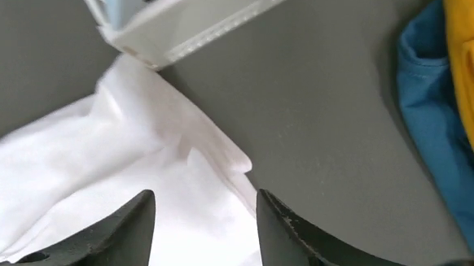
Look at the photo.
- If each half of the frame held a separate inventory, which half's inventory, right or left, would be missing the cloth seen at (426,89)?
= left
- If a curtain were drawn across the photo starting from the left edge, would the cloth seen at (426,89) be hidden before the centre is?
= no
